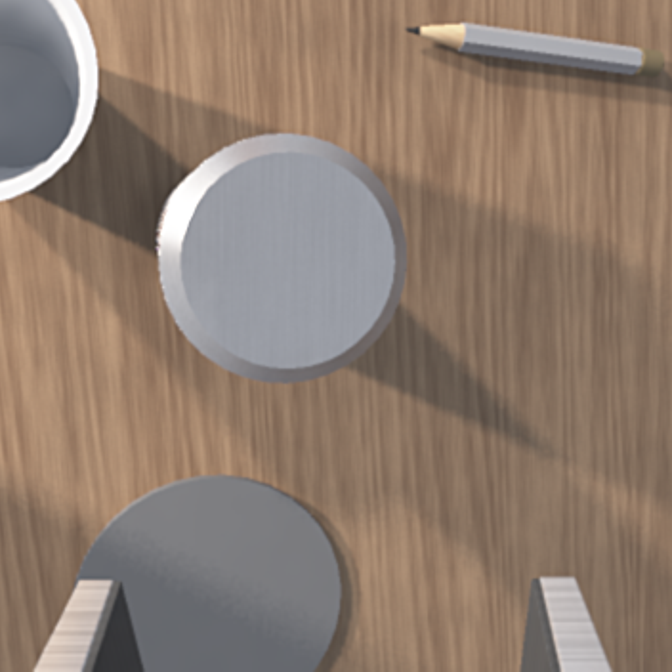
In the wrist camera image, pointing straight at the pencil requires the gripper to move up.
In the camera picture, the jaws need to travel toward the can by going up.
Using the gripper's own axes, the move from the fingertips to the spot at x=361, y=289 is 5 mm right, 22 mm up and 68 mm forward.
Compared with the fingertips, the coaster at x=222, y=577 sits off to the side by 48 mm left.
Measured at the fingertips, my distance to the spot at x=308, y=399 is 187 mm.
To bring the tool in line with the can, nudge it left.
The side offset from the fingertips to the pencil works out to 73 mm right.
